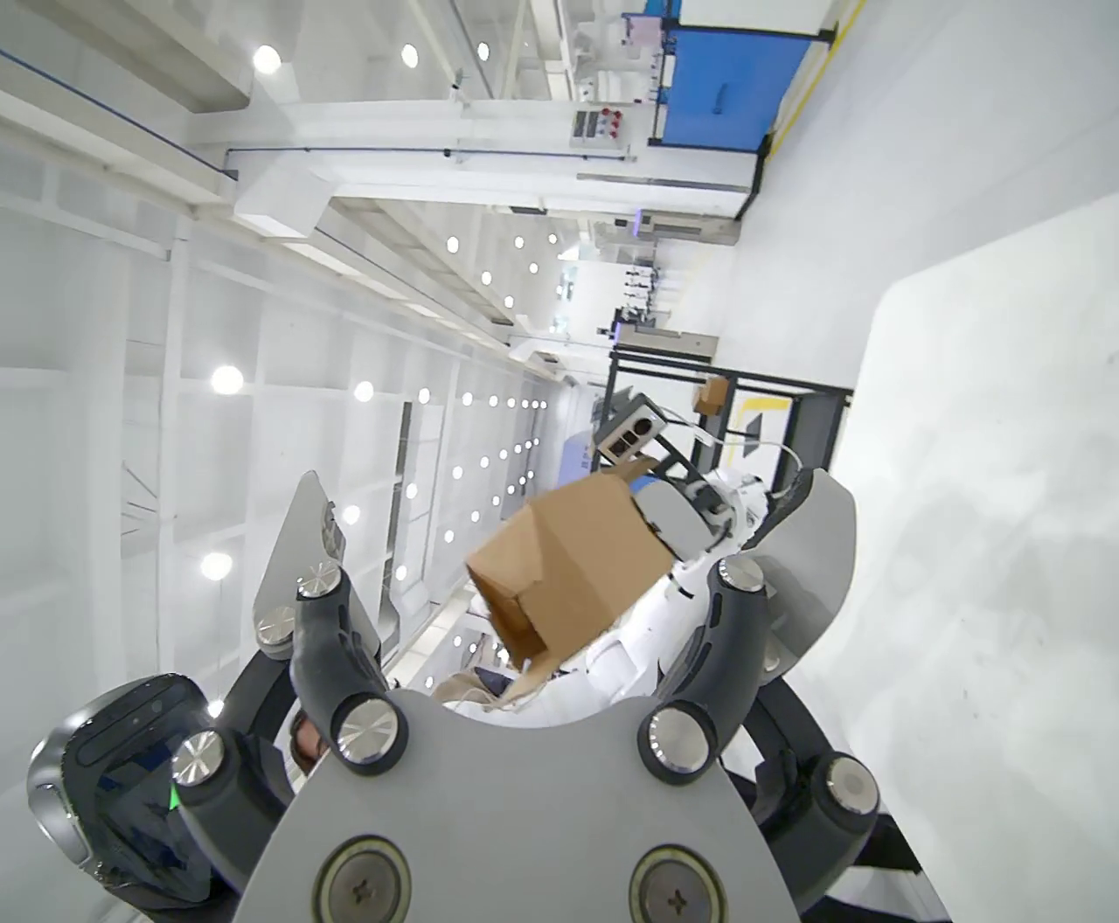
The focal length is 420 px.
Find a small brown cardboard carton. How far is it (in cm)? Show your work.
Location: (573, 558)
Endpoints: (520, 510), (614, 621)
Span in the image = sqrt((614 - 520)^2 + (621 - 510)^2) = 145 px
Physical span: about 8.8 cm
Depth = focal length * physical span / span in the image = 420 * 8.8 / 145 = 25.5 cm
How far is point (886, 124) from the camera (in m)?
1.82
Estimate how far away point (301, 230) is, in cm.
305.2
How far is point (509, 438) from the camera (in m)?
6.93
